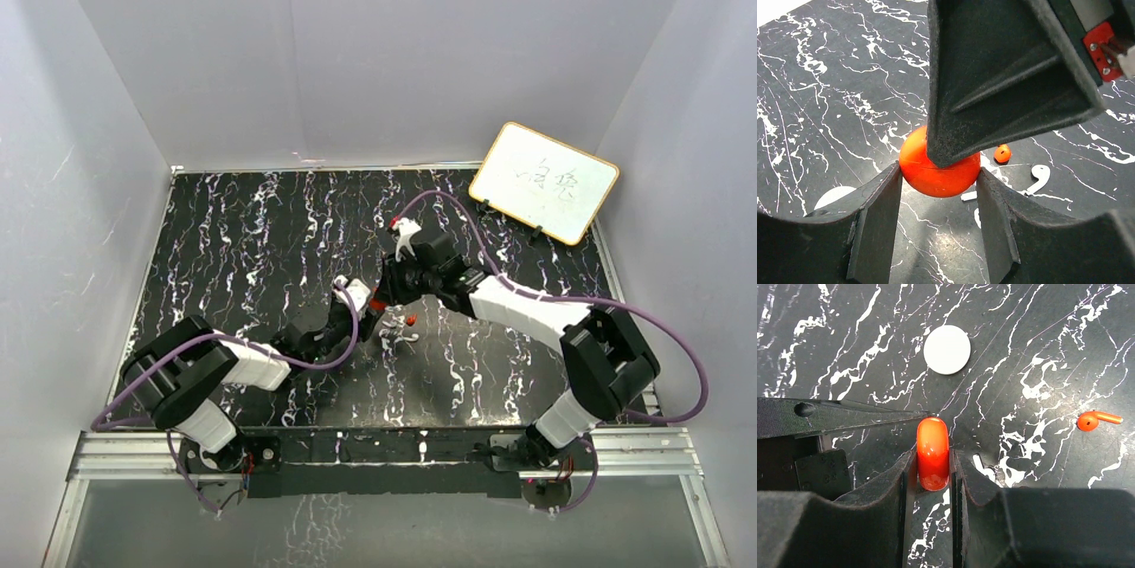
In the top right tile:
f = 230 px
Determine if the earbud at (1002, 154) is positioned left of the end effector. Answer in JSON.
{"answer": false}
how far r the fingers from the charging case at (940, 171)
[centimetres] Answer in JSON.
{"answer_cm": 1.8}
